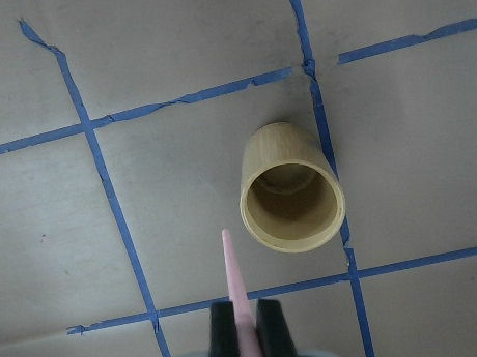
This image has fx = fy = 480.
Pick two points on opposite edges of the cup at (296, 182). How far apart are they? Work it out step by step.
Physical size ≈ 7.9 cm
Edge pixels: (240, 211), (328, 167)
Size in the image = √((328 - 240)² + (211 - 167)²) = 98 px
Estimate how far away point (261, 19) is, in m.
0.465
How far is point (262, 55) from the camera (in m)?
0.476
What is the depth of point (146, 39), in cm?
47.9
